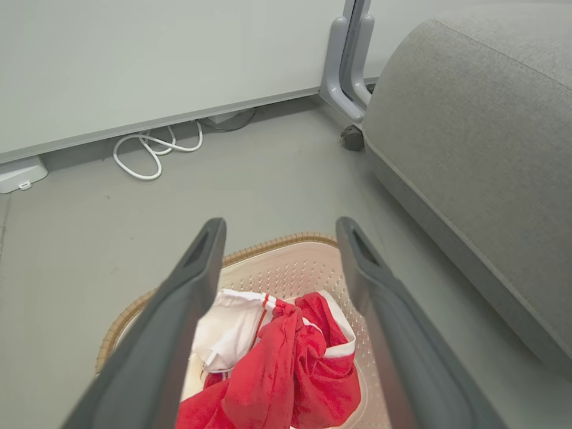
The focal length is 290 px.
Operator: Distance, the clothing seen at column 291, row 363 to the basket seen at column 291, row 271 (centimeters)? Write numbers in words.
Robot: thirteen centimetres
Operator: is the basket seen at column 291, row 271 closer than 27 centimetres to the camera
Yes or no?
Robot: no
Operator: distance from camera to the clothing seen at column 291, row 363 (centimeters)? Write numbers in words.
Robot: twenty-eight centimetres
